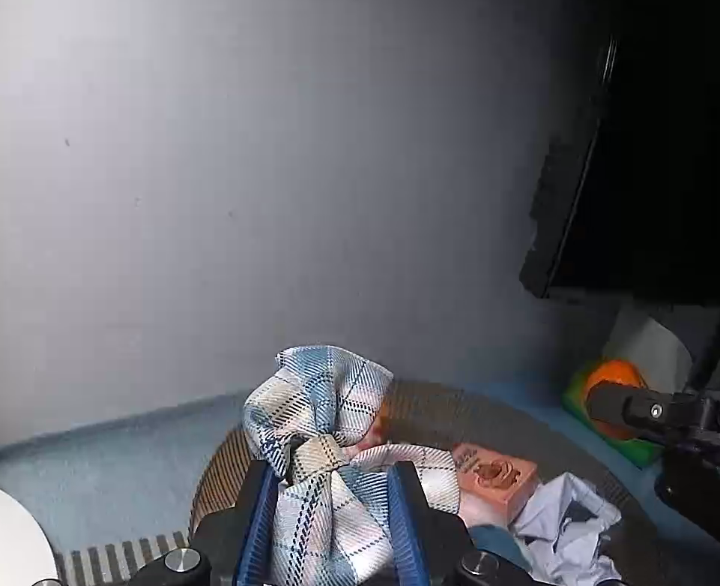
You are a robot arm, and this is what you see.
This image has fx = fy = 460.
Prompt: For my depth test, please say which of the surface at (494, 416) and the surface at (146, 463) is the farther object.
1. the surface at (146, 463)
2. the surface at (494, 416)
Response: 2

Prompt: For my depth test, please say which of the surface at (440, 505) and the surface at (446, 560) is the farther object.
1. the surface at (446, 560)
2. the surface at (440, 505)
Response: 2

Prompt: For my depth test, please say which of the surface at (294, 312) and the surface at (317, 461) is the farther object.
1. the surface at (317, 461)
2. the surface at (294, 312)
Response: 2

Prompt: Please tell me the depth of the surface at (151, 475) as seen from the camera.
1. 118 millimeters
2. 54 millimeters
3. 257 millimeters
Response: 3

Prompt: Distance of the surface at (146, 463) relative to the surface at (317, 461)?
1. 371 millimeters
2. 668 millimeters
3. 206 millimeters
Response: 3

